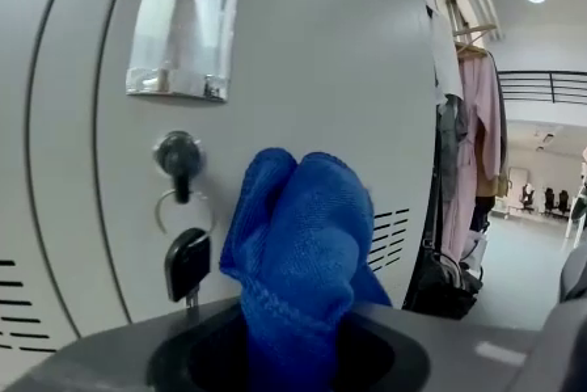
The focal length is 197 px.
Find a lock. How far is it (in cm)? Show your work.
Location: (178, 154)
Endpoints: (165, 174), (202, 153)
Size in the image = sqrt((202 - 165)^2 + (174 - 153)^2) = 43 px
Actual size ≈ 1.7 cm
Distance from the camera = focal length * actual size / size in the image = 197 * 1.7 / 43 = 7.8 cm
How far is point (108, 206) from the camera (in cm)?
6.7
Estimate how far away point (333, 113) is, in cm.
11.4
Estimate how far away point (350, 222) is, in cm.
9.0
